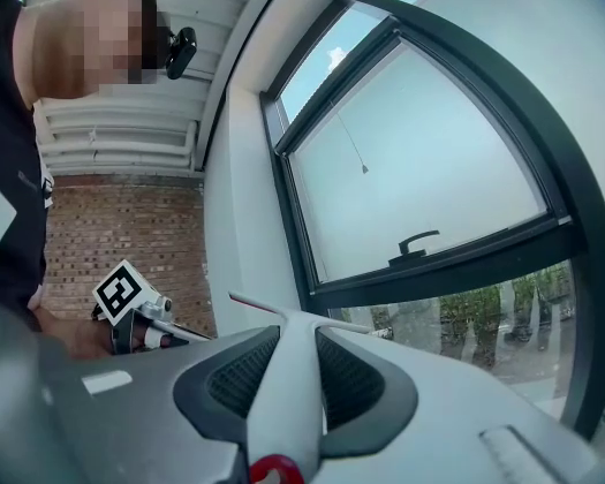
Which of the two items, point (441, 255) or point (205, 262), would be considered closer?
point (441, 255)

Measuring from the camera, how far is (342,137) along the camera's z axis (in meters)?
0.679

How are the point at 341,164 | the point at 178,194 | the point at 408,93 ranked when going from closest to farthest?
the point at 408,93 → the point at 341,164 → the point at 178,194

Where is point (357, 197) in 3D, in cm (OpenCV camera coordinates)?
(21.3, -17.1, 64.4)

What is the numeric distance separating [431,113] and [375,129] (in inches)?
8.24

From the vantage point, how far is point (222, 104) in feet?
4.315

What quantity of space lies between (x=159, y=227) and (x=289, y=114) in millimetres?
1683

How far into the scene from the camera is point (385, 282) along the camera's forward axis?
0.490 meters

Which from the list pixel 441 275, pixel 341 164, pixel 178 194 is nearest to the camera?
pixel 441 275

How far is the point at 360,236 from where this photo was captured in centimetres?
64.3

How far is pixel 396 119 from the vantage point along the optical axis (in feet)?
1.594

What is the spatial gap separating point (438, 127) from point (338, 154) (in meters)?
0.408

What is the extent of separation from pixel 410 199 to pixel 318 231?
0.437 metres

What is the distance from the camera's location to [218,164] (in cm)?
109.9

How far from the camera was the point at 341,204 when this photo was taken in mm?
708

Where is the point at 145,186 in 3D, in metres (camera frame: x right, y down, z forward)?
(-1.805, -0.649, 1.557)

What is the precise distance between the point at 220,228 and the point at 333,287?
2.455ft

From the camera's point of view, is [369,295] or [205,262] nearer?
[369,295]

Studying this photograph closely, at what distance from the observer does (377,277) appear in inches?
20.20

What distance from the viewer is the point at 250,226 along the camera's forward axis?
77.2cm

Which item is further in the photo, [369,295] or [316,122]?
[316,122]

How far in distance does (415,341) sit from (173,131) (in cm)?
267.5

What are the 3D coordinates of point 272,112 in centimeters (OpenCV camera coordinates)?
(-21.5, -93.6, 108.2)
